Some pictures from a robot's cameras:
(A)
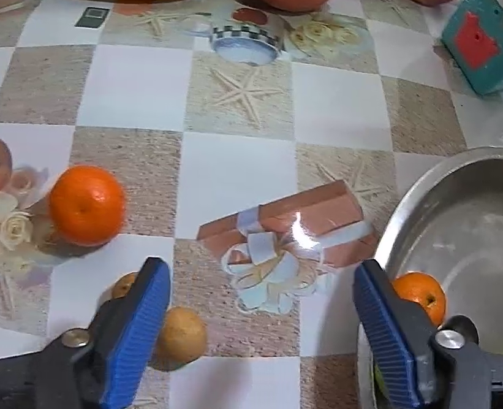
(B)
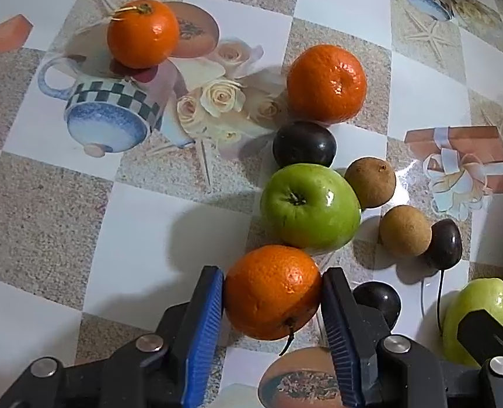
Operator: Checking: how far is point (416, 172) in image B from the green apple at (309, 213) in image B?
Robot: 9.6 centimeters
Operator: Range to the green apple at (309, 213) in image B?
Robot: 13.1 centimeters
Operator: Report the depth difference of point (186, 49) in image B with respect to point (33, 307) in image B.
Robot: 4.2 centimeters
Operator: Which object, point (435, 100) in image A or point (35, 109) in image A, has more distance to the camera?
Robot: point (435, 100) in image A
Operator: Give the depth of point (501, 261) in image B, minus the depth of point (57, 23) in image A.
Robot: -3.8 centimeters
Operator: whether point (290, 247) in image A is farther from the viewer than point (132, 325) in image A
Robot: yes
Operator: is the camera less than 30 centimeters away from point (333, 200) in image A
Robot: yes
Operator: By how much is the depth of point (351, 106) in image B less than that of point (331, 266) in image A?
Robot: 4.2 centimeters
